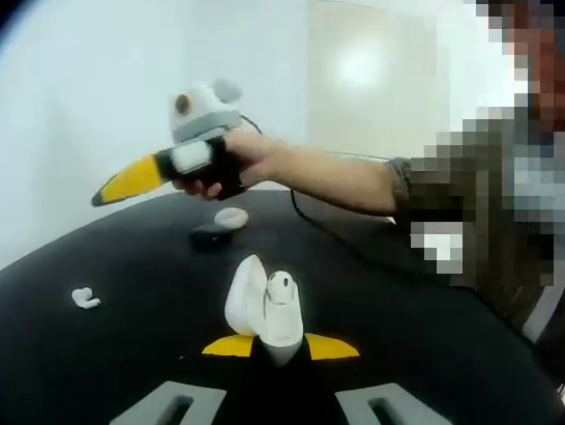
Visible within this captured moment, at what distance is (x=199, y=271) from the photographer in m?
0.200

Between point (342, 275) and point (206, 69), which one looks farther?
point (206, 69)

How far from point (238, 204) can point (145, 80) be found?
1.769 ft

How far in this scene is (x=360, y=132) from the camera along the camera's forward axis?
71.7cm

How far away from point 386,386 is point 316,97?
806mm

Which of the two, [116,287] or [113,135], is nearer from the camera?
[116,287]

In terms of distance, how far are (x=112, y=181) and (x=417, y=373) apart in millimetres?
231

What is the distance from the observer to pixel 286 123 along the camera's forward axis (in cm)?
74.6

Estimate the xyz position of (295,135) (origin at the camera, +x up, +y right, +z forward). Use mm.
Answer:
(278, 46, 754)

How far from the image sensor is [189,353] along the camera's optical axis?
99 mm

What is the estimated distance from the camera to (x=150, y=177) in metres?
0.144

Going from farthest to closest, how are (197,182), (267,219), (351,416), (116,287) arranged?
(267,219) > (197,182) > (116,287) > (351,416)

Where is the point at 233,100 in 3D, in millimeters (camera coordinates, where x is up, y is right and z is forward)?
(126, -54, 216)

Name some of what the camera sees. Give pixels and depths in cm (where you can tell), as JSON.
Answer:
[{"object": "open white charging case", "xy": [264, 310], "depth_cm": 9.9}, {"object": "black bench", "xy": [98, 372]}, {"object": "loose white earphone", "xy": [85, 298]}]

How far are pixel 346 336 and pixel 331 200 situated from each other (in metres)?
0.183

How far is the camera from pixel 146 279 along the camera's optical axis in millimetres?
176

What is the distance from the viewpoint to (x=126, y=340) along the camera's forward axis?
98 millimetres

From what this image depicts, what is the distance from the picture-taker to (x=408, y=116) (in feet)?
2.178
